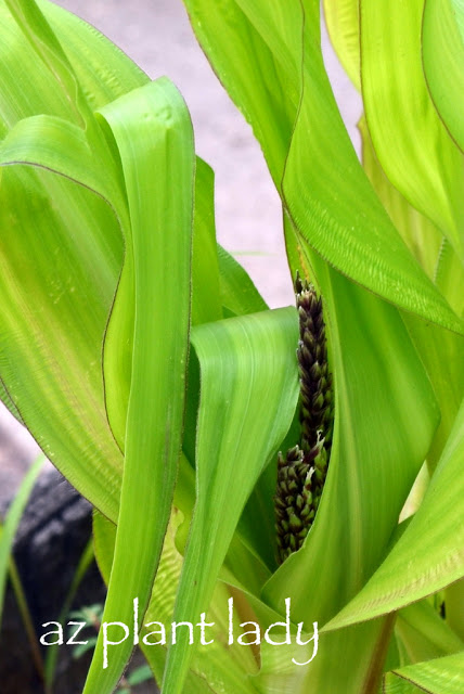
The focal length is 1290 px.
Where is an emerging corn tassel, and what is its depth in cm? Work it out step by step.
Position in the image: (313, 428)
Edges: (294, 550), (313, 287)
Size in the image = sqrt((313 - 294)**2 + (550 - 287)**2) = 264 px
Physical size ~ 16.0 cm
Depth = focal length * physical size / size in the image = 1290 * 16.0 / 264 = 78.2 cm
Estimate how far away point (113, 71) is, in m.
0.884
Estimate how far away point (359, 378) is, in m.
0.825
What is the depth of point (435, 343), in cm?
88.9
